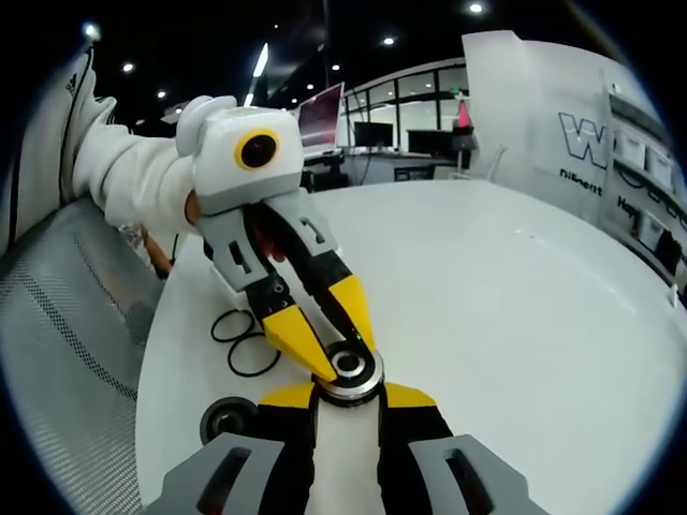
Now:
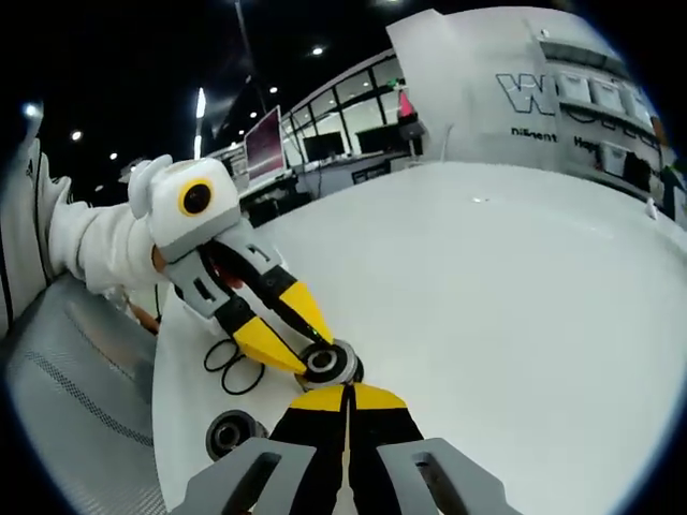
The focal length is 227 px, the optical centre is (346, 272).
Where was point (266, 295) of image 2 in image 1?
[313, 281]
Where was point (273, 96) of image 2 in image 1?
[334, 73]
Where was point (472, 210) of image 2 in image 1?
[516, 242]
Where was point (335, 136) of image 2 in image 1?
[387, 128]
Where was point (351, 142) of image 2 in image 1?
[401, 137]
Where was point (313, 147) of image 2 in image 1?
[363, 133]
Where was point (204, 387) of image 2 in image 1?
[206, 355]
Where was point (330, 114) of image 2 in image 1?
[386, 105]
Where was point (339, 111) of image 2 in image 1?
[396, 104]
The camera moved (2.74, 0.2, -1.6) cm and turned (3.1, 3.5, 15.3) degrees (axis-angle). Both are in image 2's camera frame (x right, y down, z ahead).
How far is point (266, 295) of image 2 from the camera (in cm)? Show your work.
Match in image 1: (313, 281)
Lens distortion: small
With the camera's turn undone = (313, 281) rotated by (-3.1, -3.5, -15.3) degrees = (304, 304)
Parallax in x = 304 - 266 = 38 px
Pixels from centre = 304 - 346 = -42 px
Depth = (focal length · move right - pixels from centre · move ahead) / parallax = (227 · 2.74 - (-42) · (-1.6)) / 38 = (621.98 - 67.2) / 38 = 554.78 / 38 = 14.6 cm
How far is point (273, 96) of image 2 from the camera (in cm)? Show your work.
Match in image 1: (334, 73)
Lens distortion: too large to triangulate
Depth ≈ 312.7 cm
